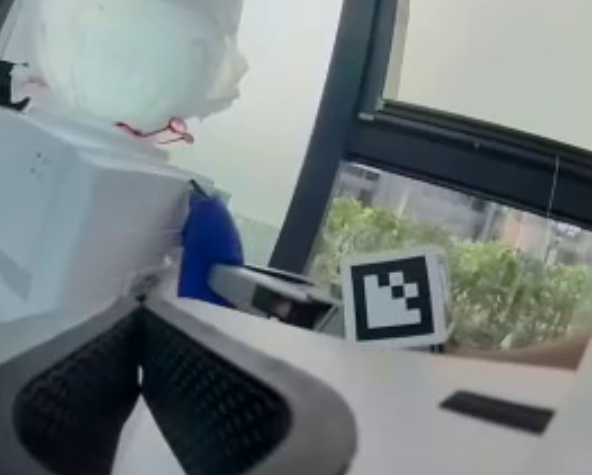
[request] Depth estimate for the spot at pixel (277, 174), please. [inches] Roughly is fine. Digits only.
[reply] 36
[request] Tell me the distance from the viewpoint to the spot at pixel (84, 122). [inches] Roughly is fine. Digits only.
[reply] 11
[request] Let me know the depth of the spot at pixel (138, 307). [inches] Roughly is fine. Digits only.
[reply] 4
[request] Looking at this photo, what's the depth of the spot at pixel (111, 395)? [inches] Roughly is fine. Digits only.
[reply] 3
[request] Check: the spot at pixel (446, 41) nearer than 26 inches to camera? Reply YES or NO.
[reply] NO
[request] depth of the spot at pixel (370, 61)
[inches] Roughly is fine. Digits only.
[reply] 30
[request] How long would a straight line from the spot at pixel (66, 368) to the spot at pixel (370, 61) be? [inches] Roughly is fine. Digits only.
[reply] 33
